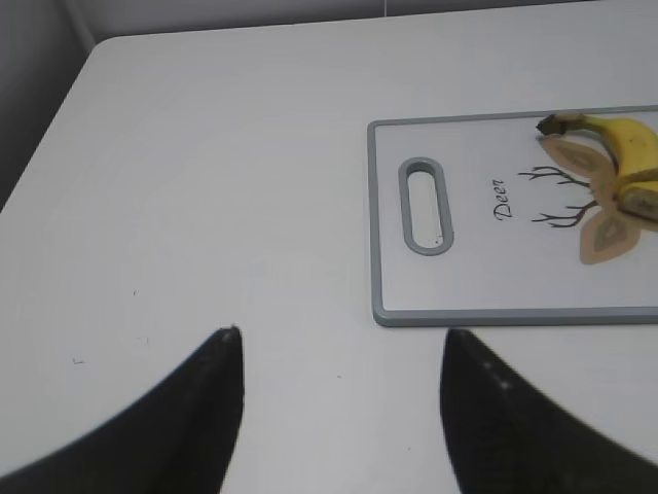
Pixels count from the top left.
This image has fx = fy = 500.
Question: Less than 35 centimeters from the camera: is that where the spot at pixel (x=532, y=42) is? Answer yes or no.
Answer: No

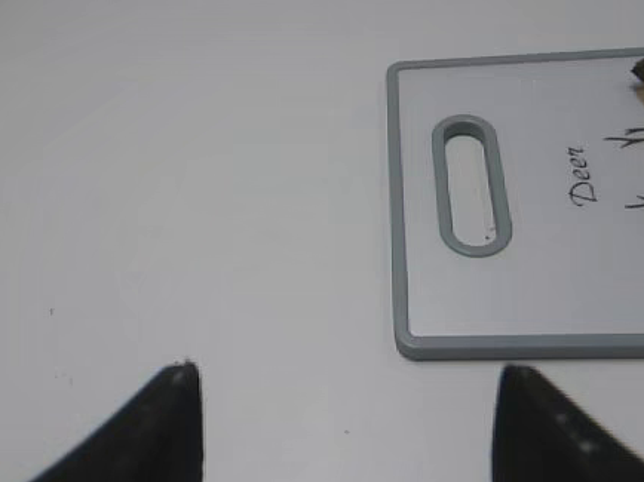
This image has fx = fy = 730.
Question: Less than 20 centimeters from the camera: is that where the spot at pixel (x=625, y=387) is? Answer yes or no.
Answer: No

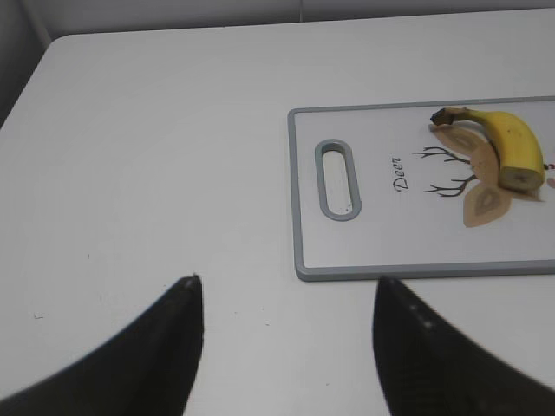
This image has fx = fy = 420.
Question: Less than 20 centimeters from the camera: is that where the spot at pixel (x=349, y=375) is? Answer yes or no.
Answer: No

